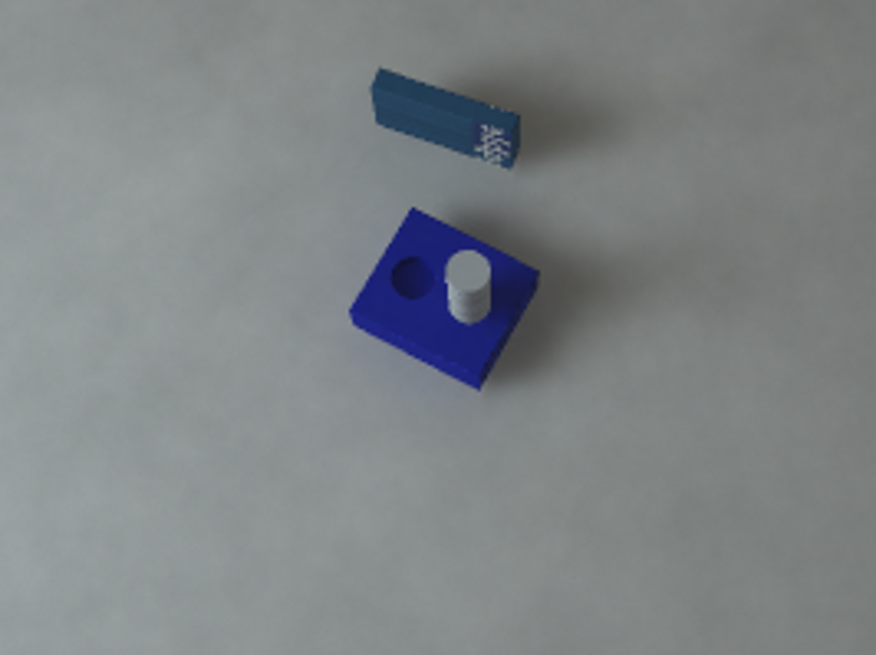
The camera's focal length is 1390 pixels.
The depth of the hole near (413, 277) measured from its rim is 0.007 meters.
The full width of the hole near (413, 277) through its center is 0.019 meters.
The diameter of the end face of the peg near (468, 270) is 0.017 meters.
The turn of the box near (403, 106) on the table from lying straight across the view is 21 deg.
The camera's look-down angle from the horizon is 71 deg.
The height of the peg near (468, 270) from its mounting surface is 0.038 meters.
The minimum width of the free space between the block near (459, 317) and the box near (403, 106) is 0.038 meters.
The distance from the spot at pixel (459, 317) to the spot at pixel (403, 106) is 0.097 meters.
